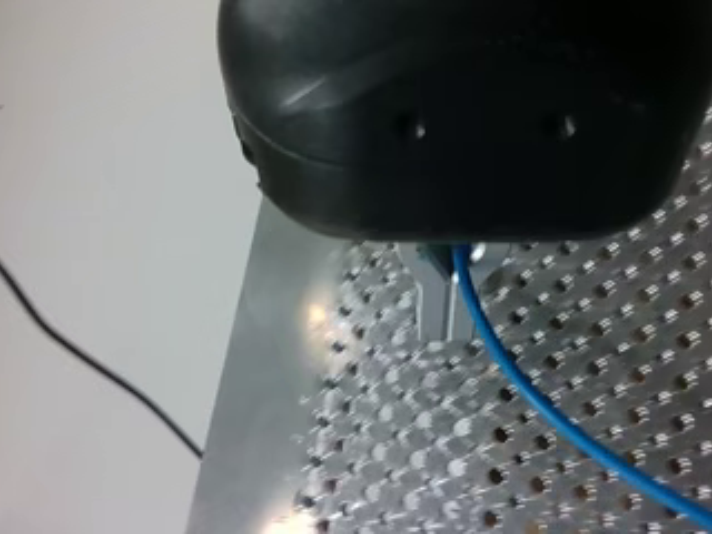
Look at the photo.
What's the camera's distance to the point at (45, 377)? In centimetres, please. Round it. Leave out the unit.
42

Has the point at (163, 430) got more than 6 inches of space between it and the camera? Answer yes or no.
yes

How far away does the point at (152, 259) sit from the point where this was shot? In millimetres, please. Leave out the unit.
419

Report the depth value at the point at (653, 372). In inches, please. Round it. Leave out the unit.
12

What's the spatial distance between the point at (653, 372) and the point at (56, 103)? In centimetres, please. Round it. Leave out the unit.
41

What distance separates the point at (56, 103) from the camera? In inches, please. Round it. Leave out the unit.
18

